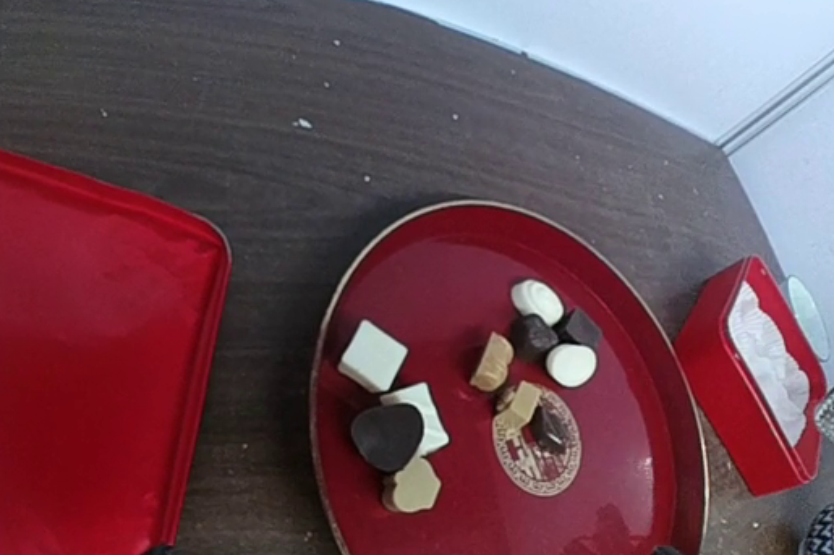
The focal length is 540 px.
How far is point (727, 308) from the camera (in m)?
0.414
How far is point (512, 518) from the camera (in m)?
0.281
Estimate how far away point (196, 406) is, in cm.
22.3
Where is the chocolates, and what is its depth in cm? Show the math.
Location: (387, 436)
Opposite edges: (363, 458), (413, 407)
Span in pixels = √((413 − 363)² + (458 − 407)²) = 71 px
Physical span ≈ 3.3 cm
Distance from the camera = focal length × physical span ÷ span in pixels = 540 × 3.3 ÷ 71 = 25.1 cm
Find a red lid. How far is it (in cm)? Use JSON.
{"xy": [21, 368], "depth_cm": 19.2}
